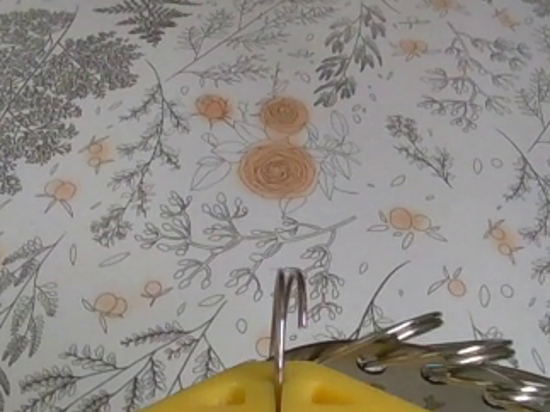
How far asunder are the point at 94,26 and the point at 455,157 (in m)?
0.23

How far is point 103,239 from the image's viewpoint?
301 mm

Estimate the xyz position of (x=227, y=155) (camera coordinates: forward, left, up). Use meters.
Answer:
(0.339, 0.024, 0.026)

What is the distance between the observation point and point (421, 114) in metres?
0.37

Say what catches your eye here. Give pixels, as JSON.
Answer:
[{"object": "keyring", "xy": [290, 312]}]

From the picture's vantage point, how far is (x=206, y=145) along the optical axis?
34.2 centimetres

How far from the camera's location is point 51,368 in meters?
0.26

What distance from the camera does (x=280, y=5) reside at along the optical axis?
0.43 meters

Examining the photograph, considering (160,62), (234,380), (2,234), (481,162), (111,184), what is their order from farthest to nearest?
(160,62)
(481,162)
(111,184)
(2,234)
(234,380)

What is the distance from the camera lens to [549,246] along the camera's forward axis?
0.32 metres

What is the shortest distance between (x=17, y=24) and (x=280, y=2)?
16.6 cm

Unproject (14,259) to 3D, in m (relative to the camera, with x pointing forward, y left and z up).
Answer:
(0.291, 0.114, -0.023)

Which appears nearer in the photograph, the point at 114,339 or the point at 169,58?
the point at 114,339

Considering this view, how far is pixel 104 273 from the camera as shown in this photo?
290mm

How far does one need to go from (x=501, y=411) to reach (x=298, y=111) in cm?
27.2

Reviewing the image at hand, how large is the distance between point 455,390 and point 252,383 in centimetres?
3.8

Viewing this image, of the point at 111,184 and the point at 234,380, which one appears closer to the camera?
the point at 234,380

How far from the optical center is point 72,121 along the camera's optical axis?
13.62 inches
